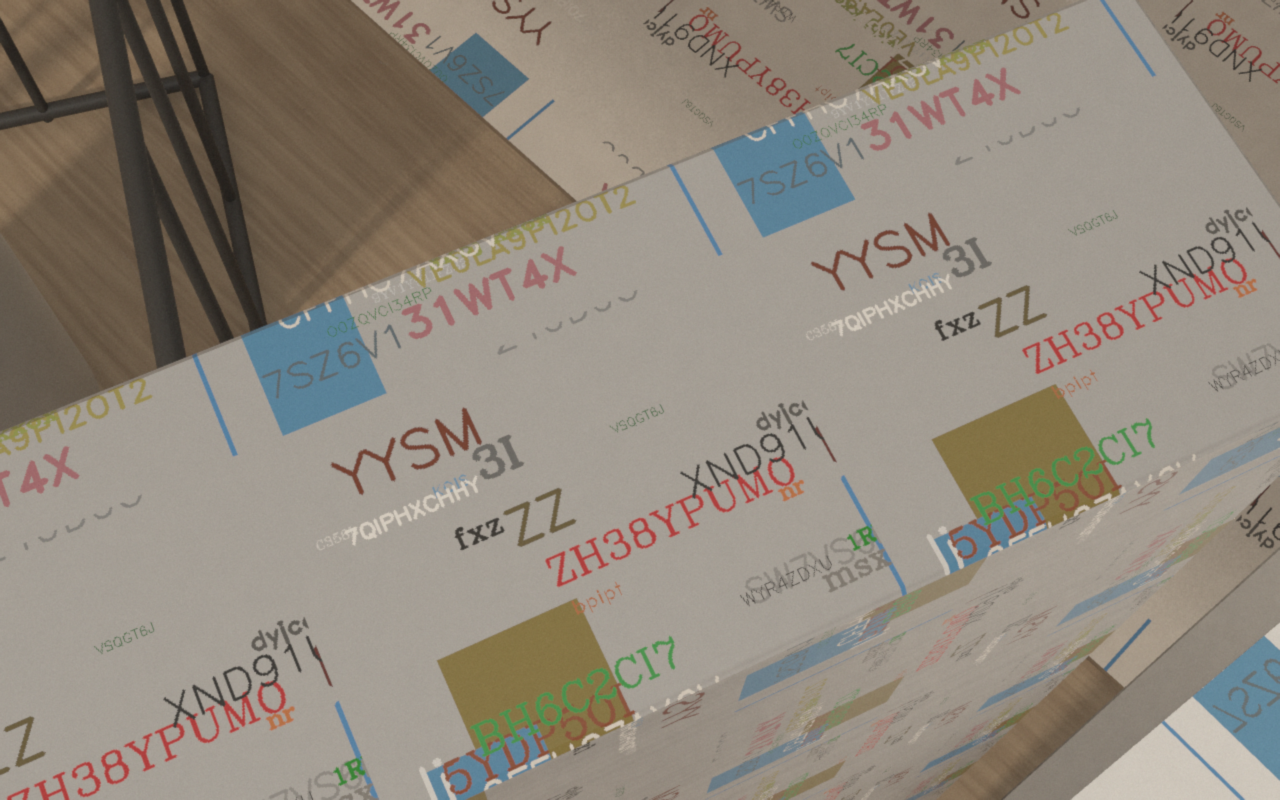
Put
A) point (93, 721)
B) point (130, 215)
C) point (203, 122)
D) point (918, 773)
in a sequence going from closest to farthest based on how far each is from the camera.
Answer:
1. point (93, 721)
2. point (130, 215)
3. point (918, 773)
4. point (203, 122)

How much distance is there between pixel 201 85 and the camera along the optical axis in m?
0.525

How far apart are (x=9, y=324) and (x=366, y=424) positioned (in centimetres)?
25.5

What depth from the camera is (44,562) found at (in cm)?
17.6

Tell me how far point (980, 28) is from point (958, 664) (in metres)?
1.319

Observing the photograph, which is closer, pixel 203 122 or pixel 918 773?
pixel 918 773

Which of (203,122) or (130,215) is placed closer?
(130,215)

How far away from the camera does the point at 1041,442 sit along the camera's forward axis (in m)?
0.184

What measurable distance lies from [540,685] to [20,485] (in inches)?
2.32

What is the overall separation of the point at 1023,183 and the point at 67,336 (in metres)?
0.335

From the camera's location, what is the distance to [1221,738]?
321mm

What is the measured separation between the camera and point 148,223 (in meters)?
0.301

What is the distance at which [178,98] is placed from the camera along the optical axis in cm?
53.0

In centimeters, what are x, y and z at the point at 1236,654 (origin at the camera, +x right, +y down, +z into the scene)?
(10.8, 4.6, 31.0)

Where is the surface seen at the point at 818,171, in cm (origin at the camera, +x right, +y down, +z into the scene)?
(2.1, -2.6, 19.7)

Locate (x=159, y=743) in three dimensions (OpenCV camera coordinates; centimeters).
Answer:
(-4.8, 3.4, 16.9)

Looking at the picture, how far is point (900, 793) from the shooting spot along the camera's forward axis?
38.0 cm

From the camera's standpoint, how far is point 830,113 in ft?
0.655

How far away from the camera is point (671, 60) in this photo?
1465 mm

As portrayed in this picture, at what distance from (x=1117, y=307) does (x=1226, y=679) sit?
0.484 ft

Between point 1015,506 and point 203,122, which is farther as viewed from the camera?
point 203,122

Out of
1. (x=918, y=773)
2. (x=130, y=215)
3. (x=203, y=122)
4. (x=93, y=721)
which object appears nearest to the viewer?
(x=93, y=721)

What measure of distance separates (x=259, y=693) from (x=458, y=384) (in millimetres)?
39
